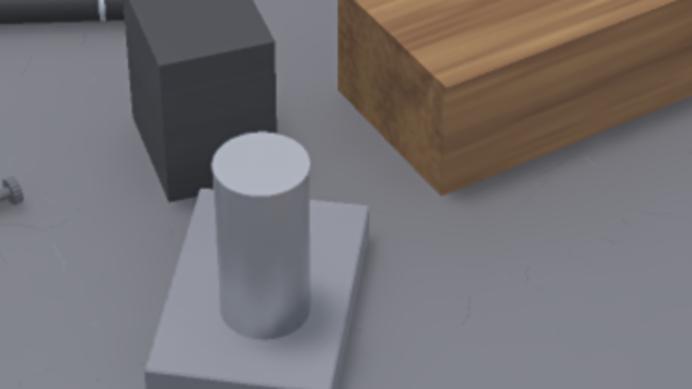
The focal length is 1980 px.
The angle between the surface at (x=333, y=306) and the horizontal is 0 degrees.
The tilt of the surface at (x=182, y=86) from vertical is 0 degrees.
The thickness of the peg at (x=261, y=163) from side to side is 2.1 cm.
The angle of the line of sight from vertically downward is 49 degrees.
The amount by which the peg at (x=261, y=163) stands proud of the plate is 4.4 cm.
